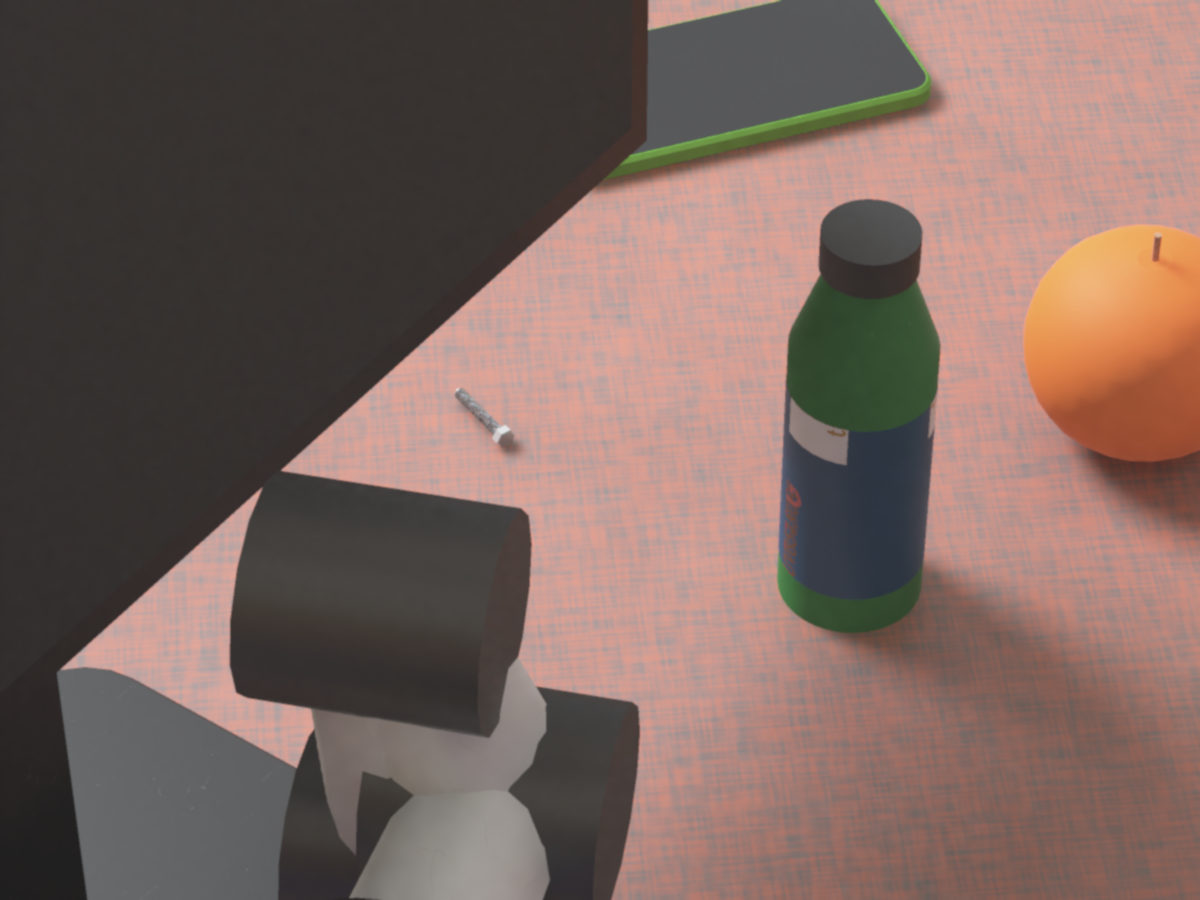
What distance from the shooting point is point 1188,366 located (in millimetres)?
1248

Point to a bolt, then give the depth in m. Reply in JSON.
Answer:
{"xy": [485, 418], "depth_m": 1.304}

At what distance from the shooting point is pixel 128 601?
1066mm

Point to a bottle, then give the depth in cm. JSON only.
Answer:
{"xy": [859, 426], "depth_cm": 117.9}

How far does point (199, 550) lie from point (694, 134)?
0.258 m

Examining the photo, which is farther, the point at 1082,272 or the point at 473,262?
the point at 1082,272

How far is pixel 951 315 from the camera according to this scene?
134.8 cm

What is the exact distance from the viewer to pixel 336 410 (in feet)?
3.673

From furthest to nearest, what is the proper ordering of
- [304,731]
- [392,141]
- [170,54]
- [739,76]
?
[739,76] > [304,731] > [392,141] > [170,54]

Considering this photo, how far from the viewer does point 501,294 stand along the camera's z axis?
1.356 meters

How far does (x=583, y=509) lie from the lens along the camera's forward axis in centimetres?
127.9

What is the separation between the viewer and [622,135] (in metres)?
1.197

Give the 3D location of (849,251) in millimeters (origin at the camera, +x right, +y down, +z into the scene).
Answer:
(72, -58, 1150)

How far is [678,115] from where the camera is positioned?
1414mm

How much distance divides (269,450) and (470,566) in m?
0.238

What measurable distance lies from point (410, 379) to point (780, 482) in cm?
13.2

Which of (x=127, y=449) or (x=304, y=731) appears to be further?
(x=304, y=731)

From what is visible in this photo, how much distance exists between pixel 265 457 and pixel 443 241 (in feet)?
0.279

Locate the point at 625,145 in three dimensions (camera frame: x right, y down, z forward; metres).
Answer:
(0.008, -0.093, 1.203)
